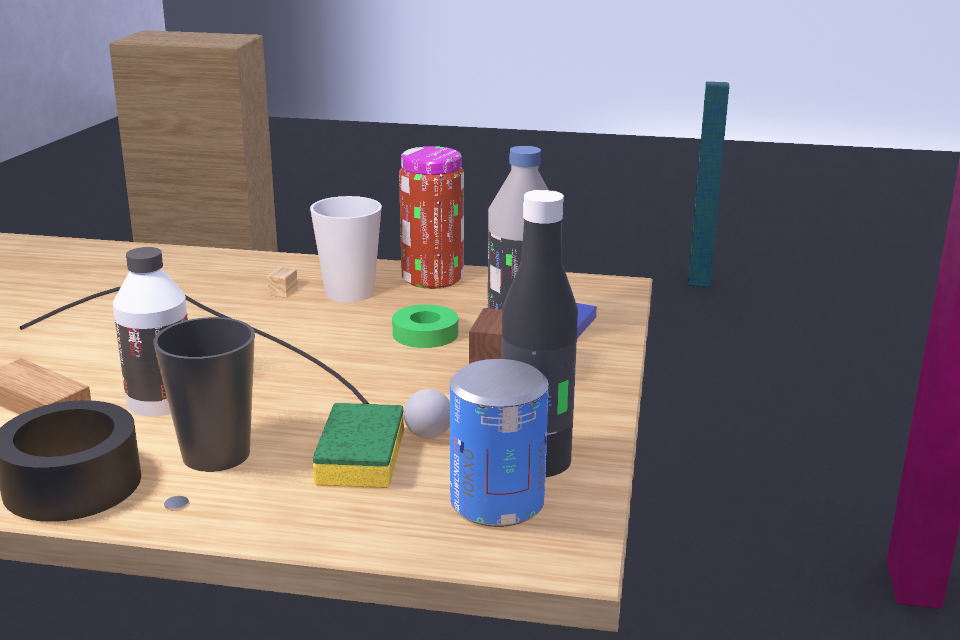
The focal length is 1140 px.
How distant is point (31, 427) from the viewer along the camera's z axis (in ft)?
3.008

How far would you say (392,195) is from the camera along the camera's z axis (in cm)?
457.8

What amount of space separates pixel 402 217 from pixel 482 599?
574mm

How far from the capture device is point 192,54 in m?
3.320

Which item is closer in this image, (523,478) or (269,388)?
(523,478)

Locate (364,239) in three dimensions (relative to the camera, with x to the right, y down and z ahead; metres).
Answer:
(-0.125, -0.087, 1.231)

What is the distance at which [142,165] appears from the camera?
11.452 ft

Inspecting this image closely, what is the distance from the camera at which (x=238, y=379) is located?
0.908m

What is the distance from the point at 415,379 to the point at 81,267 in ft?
1.650

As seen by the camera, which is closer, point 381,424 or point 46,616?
point 381,424

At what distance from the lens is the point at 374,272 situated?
1.269m

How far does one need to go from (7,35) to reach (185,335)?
14.841 feet

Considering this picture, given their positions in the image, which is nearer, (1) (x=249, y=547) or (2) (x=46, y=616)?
(1) (x=249, y=547)

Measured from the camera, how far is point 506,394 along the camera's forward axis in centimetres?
82.8

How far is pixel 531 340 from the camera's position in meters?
0.882

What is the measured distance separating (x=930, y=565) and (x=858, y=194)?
107.66 inches

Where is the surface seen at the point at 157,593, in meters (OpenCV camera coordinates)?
(-0.633, 0.537, 2.235)
